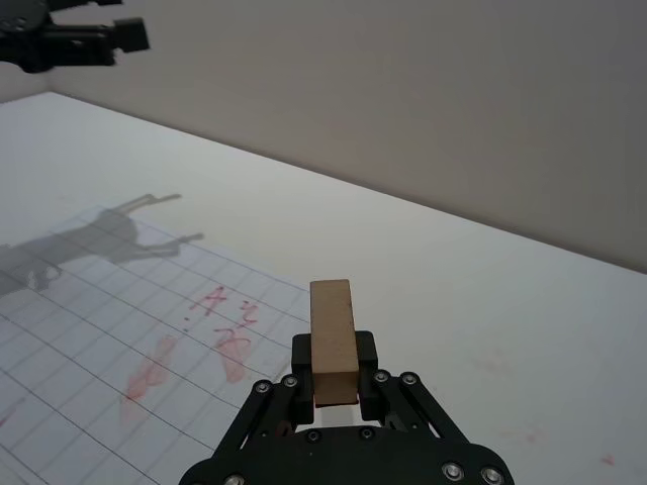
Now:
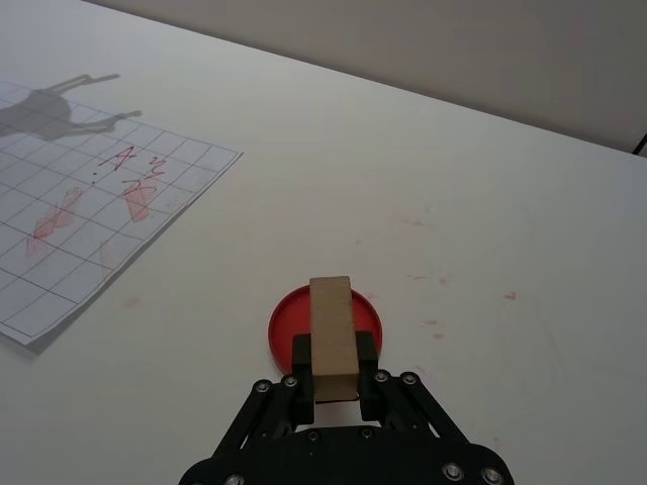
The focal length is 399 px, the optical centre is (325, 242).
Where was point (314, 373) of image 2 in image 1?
on the gripper
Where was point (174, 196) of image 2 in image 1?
[268, 348]
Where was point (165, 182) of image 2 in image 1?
[257, 331]
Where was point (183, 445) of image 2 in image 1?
out of view
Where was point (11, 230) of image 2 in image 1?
[105, 383]
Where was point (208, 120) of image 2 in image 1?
[293, 260]
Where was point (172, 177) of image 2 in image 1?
[263, 325]
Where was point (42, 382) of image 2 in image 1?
out of view
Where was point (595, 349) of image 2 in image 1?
out of view
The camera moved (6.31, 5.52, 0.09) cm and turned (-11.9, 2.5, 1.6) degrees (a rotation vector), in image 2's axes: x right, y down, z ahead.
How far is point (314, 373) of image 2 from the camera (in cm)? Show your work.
Match in image 1: it moves with the camera, so can't triangulate
Depth ≈ 15.3 cm
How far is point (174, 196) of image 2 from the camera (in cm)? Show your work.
Match in image 1: (268, 348)
Lens distortion: small
Without the rotation = (268, 348) rotated by (11.9, -2.5, -1.6) degrees = (254, 265)
Parallax in x = 254 - 174 = 80 px
Pixels from centre = 254 - 325 = -71 px
Depth = (focal length * move right - pixels from centre * move ahead) / parallax = (399 * 6.31 - (-71) * 0.09) / 80 = (2517.69 - (-6.39)) / 80 = 2524.08 / 80 = 31.6 cm
